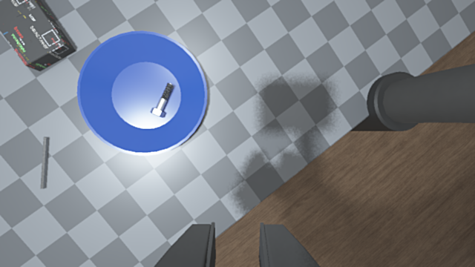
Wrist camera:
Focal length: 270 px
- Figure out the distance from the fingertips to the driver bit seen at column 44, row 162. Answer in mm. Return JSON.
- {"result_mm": 336}
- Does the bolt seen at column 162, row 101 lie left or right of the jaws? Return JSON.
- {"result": "left"}
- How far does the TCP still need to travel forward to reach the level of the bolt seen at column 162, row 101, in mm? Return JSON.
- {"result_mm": 260}
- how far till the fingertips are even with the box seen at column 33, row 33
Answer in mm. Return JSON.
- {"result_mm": 249}
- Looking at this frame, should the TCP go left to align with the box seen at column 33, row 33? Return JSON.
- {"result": true}
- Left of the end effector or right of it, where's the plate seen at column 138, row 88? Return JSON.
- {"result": "left"}
